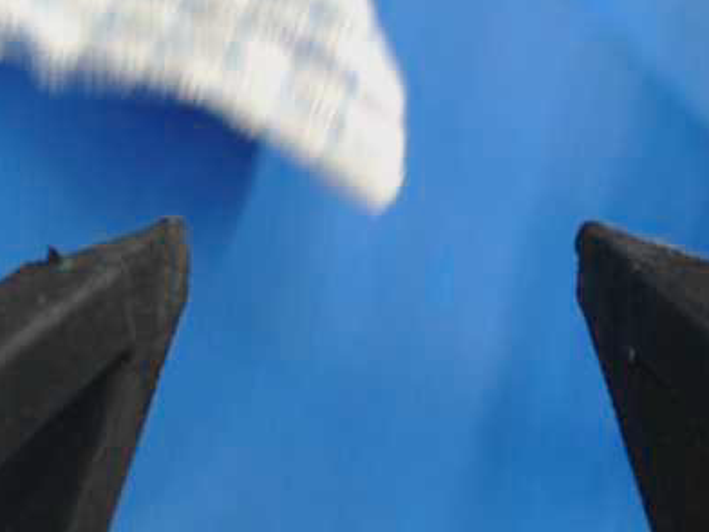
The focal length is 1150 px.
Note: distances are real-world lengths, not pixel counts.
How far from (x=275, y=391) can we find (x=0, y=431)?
0.500 feet

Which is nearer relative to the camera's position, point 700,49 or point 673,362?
point 673,362

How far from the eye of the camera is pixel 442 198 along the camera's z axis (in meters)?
0.301

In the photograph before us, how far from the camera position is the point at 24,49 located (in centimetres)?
22.6

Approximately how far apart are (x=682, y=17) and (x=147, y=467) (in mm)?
254

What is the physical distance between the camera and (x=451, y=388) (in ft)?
0.952

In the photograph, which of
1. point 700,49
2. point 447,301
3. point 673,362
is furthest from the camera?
point 700,49

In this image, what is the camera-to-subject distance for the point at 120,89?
0.245 metres

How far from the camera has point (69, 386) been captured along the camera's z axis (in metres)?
0.121

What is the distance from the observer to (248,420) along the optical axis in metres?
0.250

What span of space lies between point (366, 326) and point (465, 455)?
0.140ft

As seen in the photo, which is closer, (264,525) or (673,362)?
(673,362)

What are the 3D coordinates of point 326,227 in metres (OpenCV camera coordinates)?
(-0.007, -0.009, 0.275)

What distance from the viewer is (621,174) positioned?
1.152ft

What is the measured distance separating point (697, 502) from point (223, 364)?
137mm

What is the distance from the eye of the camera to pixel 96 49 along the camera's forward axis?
0.233 m

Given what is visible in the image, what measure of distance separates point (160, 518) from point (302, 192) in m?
0.082

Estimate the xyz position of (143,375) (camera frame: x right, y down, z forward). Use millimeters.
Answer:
(-27, 14, 148)

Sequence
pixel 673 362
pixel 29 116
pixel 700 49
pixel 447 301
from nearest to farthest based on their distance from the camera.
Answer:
pixel 673 362
pixel 29 116
pixel 447 301
pixel 700 49

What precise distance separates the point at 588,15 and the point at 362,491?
0.572 feet

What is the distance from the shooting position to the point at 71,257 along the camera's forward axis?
142 millimetres

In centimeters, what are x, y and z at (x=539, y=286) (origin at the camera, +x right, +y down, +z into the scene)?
(5.1, 0.6, 31.8)

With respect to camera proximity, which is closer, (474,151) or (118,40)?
(118,40)
